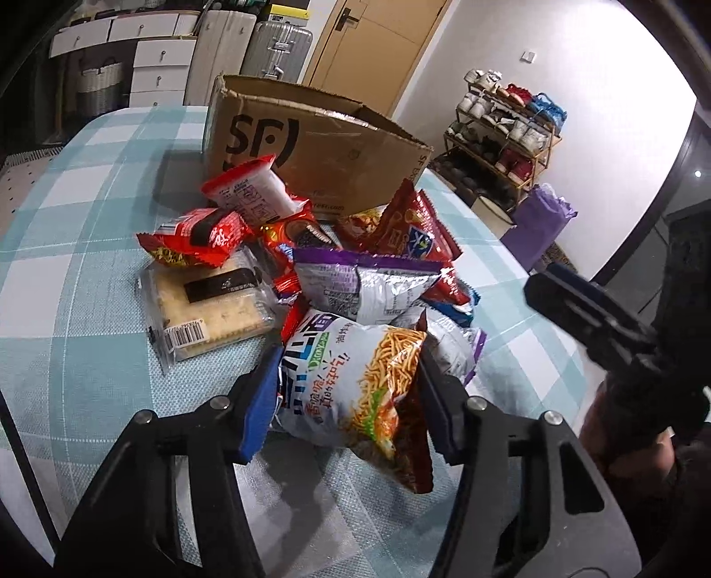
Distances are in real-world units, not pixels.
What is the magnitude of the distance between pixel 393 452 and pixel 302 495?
2.40 inches

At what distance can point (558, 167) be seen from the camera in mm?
1227

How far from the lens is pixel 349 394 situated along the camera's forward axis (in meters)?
0.093

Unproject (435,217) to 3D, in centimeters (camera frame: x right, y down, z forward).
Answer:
(8.7, -6.1, 26.0)

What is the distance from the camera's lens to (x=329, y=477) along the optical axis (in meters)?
0.115

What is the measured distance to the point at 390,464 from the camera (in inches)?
3.34

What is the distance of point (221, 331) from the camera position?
13.5cm

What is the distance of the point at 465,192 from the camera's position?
1.553 metres

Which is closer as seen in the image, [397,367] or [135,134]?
[397,367]

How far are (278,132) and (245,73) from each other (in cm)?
153.4

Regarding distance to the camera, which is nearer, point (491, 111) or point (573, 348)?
point (573, 348)

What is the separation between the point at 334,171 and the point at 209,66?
60.17 inches

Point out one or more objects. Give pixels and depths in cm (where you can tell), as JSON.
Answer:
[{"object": "checked tablecloth", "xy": [80, 338]}, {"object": "noodle-snack bag", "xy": [356, 378], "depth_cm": 9.5}]

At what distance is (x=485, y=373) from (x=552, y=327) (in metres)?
0.220

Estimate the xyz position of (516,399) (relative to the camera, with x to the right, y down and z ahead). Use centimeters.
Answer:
(15.5, 11.1, 19.9)

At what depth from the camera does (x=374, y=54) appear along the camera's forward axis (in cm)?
172.2

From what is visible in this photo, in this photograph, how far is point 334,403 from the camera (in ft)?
0.303

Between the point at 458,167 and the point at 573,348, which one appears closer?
the point at 573,348
